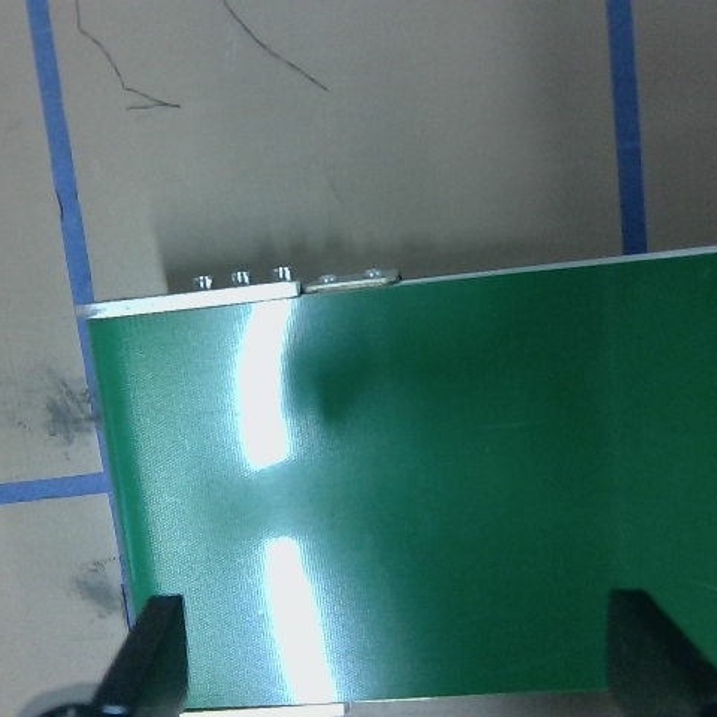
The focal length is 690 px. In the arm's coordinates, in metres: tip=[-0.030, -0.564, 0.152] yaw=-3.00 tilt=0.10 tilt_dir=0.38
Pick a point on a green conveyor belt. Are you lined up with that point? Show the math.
Green conveyor belt: pixel (395, 489)
Going straight down, the gripper lands at: (396, 492)
Error right in the image ≈ 0.000 m
Error up in the image ≈ 0.001 m
Image right, in the arm's axes = (cos(yaw), sin(yaw)) = (cos(-3.00), sin(-3.00)) = (-0.990, -0.141)
Image up, in the arm's axes = (-sin(yaw), cos(yaw)) = (0.141, -0.990)
Move = error right × image right + error up × image up = 0.000 × (-0.990, -0.141) + 0.001 × (0.141, -0.990) = (0.000, -0.001) m
New position = tip + move = (-0.030, -0.564) + (0.000, -0.001) = (-0.030, -0.565) m
Length of the move = √(0.000² + (-0.001)²) = 0.001 m
Lined up (within 0.02 m)? 0.001 < 0.02, so yes
